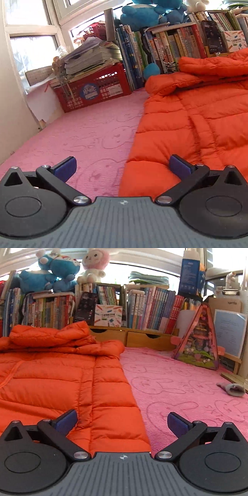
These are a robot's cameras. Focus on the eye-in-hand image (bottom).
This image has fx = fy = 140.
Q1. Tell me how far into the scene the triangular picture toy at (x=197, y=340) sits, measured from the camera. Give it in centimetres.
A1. It's roughly 48.5 centimetres from the lens.

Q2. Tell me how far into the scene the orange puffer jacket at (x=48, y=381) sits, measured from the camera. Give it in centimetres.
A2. It's roughly 18.4 centimetres from the lens.

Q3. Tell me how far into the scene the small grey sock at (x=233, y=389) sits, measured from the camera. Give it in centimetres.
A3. It's roughly 27.8 centimetres from the lens.

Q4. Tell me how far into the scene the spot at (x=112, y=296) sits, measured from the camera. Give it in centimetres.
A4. It's roughly 62.4 centimetres from the lens.

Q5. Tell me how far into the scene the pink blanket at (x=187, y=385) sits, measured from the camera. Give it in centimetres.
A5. It's roughly 30.3 centimetres from the lens.

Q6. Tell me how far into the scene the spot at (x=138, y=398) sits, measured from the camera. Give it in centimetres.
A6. It's roughly 22.8 centimetres from the lens.

